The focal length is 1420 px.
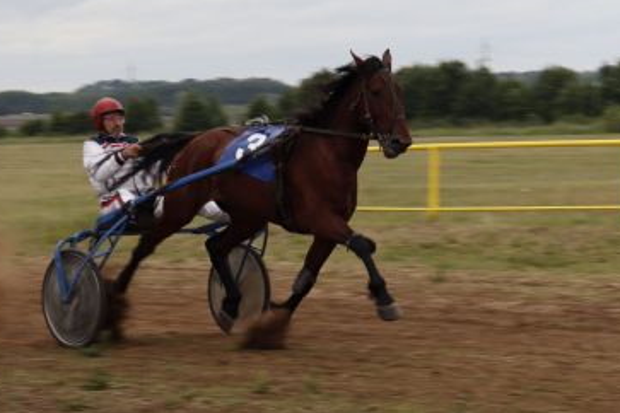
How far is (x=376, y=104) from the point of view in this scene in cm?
958

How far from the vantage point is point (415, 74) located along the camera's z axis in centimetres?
5399

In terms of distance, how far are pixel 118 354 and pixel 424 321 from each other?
266 cm

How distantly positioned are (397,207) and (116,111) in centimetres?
904

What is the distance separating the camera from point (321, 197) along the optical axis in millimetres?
9673

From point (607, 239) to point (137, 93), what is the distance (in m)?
25.0

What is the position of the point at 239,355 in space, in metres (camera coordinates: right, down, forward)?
(-0.47, 1.02, 9.75)

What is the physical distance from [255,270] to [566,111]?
46.3 meters

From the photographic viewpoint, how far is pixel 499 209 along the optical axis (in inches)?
705

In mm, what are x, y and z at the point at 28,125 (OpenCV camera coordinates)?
(-10906, -3154, 56245)

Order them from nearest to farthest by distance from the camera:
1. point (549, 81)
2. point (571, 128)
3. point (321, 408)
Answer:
point (321, 408)
point (571, 128)
point (549, 81)

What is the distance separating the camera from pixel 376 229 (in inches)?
710

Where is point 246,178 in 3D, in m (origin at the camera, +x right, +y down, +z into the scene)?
(-0.44, -0.20, 10.02)

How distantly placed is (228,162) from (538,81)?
48243 millimetres

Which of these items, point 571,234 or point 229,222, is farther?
point 571,234

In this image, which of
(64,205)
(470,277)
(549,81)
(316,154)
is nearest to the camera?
(316,154)

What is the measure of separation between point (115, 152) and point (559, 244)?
23.6 feet

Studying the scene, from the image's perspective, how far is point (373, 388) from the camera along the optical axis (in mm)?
8384

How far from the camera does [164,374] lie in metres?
9.03

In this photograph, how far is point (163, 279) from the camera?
1508cm

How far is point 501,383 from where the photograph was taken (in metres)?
8.49

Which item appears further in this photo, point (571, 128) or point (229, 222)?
point (571, 128)
